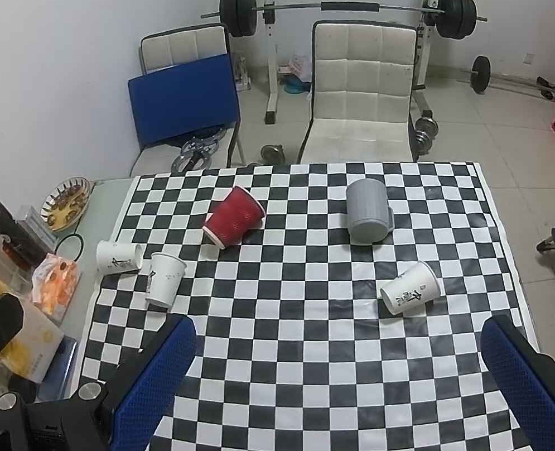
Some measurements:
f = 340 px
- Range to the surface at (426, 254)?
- approx. 25.7 inches
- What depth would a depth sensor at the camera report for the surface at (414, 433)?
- approx. 18.0 inches
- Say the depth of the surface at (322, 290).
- approx. 25.1 inches
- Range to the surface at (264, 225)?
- approx. 29.3 inches
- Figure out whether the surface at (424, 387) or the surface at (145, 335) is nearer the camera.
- the surface at (424, 387)
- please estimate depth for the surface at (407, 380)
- approx. 20.2 inches
